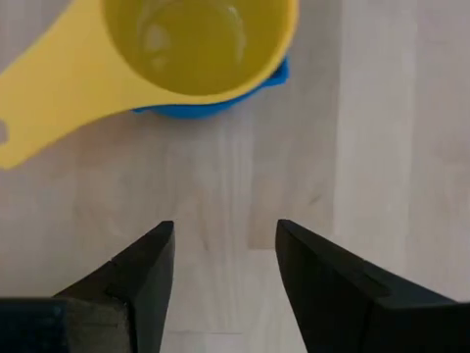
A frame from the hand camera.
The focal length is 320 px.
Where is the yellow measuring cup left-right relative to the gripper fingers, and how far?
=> Around 1.3 cm left.
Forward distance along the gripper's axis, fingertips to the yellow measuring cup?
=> Something like 7.7 cm.
